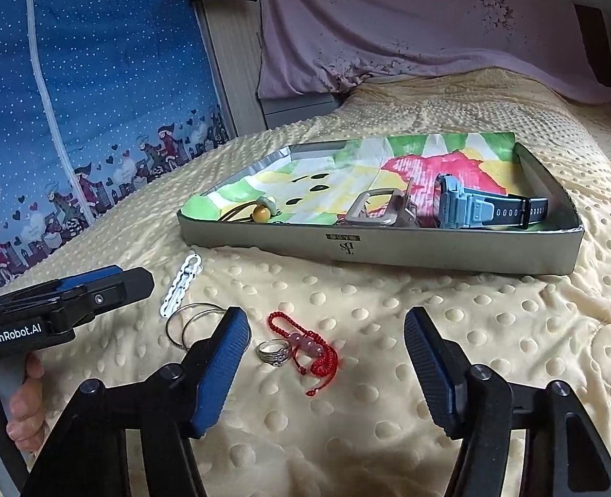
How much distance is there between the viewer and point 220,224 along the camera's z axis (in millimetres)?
245

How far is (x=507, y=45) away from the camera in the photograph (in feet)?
3.02

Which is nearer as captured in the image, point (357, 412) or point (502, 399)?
point (502, 399)

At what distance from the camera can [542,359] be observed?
105 mm

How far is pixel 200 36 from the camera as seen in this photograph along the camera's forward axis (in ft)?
3.40

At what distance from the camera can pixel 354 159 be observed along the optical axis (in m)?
0.41

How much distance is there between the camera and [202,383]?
7.4 cm

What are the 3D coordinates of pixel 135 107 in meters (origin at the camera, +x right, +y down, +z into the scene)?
(-0.613, -0.489, 0.852)

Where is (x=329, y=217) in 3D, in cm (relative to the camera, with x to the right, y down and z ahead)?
(2.2, -2.9, 27.6)

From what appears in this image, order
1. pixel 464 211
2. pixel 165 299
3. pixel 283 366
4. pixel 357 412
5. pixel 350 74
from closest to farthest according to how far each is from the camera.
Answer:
pixel 357 412
pixel 283 366
pixel 464 211
pixel 165 299
pixel 350 74

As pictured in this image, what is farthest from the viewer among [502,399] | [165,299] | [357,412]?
[165,299]

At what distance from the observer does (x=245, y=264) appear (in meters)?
0.23

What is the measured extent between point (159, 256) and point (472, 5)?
165.2 cm

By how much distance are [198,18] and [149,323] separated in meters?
1.45

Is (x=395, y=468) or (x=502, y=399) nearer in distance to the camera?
(x=502, y=399)

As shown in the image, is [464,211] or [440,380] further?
[464,211]

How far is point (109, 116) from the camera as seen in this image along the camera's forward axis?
777mm

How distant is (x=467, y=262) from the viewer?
0.554 ft

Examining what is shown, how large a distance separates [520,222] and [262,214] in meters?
0.23

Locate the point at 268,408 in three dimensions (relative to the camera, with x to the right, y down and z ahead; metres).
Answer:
(-0.018, 0.074, 0.123)

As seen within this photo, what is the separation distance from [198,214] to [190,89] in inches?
39.63

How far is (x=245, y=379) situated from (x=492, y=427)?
4.92 inches

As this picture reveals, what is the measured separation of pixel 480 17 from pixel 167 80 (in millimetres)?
1453
